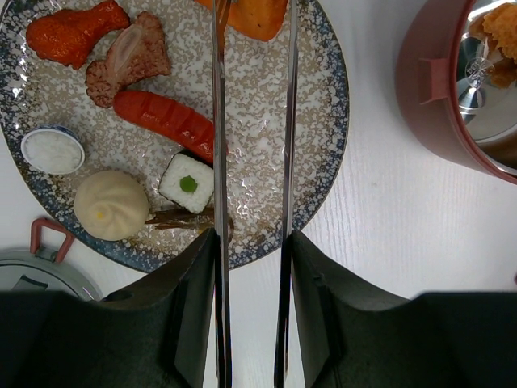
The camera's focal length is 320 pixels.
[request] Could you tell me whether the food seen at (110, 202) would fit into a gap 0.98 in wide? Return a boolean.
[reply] false
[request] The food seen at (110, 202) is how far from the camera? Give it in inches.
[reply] That's 10 in.
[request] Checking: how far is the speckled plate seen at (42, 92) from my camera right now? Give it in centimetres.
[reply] Maybe 25 cm.
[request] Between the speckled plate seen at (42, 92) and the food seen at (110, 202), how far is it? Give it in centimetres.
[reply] Around 11 cm.
